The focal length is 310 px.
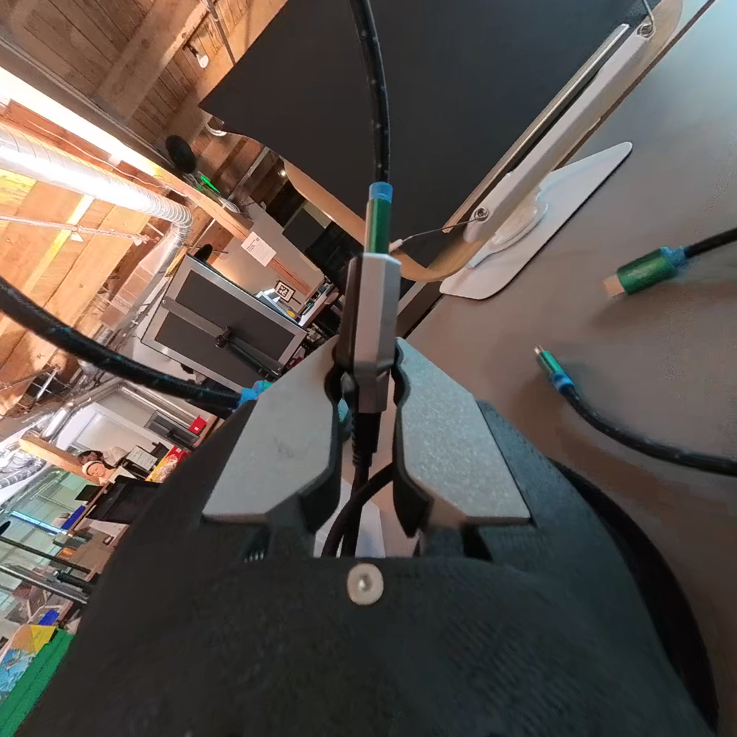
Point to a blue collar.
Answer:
(251,395)

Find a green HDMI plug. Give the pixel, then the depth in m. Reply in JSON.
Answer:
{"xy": [377, 223], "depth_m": 0.126}

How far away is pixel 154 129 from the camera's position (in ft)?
12.845

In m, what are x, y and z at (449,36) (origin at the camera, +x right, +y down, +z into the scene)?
(0.078, -0.319, 0.296)

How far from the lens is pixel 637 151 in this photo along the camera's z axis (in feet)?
1.048

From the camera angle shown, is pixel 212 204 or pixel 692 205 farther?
pixel 212 204

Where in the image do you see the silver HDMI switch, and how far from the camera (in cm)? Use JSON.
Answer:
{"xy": [372, 315], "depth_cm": 9.5}

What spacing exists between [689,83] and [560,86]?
19.0cm

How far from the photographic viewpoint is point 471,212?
279 millimetres

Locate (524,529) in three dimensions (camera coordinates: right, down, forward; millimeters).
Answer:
(31, 32, 61)

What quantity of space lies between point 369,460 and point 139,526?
8.5 centimetres

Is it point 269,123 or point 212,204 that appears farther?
point 212,204

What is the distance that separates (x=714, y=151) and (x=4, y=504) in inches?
315.60

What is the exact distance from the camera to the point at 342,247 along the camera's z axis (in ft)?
5.511

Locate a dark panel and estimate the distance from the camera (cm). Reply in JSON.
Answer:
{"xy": [478, 80], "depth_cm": 28.3}

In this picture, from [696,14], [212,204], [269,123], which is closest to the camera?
[269,123]

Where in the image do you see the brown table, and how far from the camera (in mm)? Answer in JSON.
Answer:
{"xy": [638, 399], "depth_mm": 167}

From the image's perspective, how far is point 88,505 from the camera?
14.068ft

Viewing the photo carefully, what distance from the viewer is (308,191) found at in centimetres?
32.1

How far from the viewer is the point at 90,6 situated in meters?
2.442

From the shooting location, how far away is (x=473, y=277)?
16.55 inches

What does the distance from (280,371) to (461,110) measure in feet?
2.108
